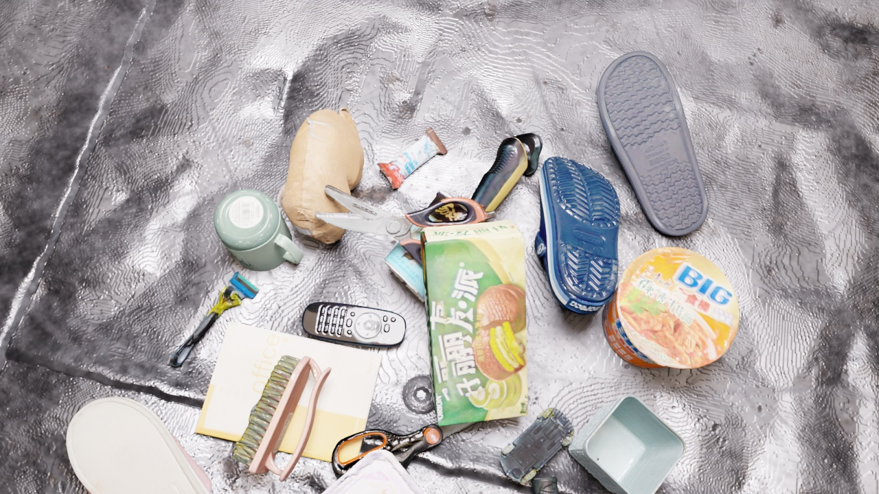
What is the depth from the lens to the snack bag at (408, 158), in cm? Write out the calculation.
Opposite edges: (385, 177), (439, 138)
True size parallel to the image plane ≈ 9.5 cm
Size in the image = √((439 − 385)² + (177 − 138)²) = 67 px
Focal length ≈ 630 px
Depth = focal length × true size ÷ size in the image = 630 × 9.5 ÷ 67 = 89.3 cm
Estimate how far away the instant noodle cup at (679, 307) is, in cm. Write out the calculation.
Opposite edges: (603, 315), (739, 314)
True size parallel to the image plane ≈ 17.4 cm
Size in the image = √((739 − 603)² + (315 − 314)²) = 136 px
Depth = focal length × true size ÷ size in the image = 630 × 17.4 ÷ 136 = 80.6 cm
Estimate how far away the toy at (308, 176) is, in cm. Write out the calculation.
Opposite edges: (346, 108), (315, 240)
True size parallel to the image plane ≈ 18.0 cm
Size in the image = √((346 − 315)² + (240 − 108)²) = 136 px
Depth = focal length × true size ÷ size in the image = 630 × 18.0 ÷ 136 = 83.4 cm
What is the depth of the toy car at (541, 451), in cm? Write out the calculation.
Opposite edges: (506, 475), (566, 416)
True size parallel to the image plane ≈ 10.5 cm
Size in the image = √((566 − 506)² + (475 − 416)²) = 84 px
Depth = focal length × true size ÷ size in the image = 630 × 10.5 ÷ 84 = 78.8 cm
